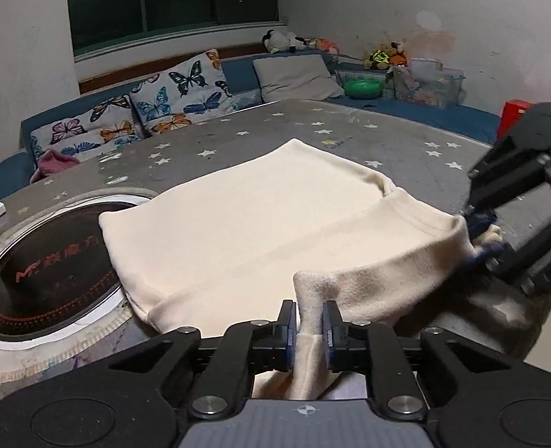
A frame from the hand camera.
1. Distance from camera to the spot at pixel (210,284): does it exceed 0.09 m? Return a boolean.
true
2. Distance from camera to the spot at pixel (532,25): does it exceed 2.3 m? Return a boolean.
false
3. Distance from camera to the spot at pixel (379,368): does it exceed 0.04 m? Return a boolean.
true
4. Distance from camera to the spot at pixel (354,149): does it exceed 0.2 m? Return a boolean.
true
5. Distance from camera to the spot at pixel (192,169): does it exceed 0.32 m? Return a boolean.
true
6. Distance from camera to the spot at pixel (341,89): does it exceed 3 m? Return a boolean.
false
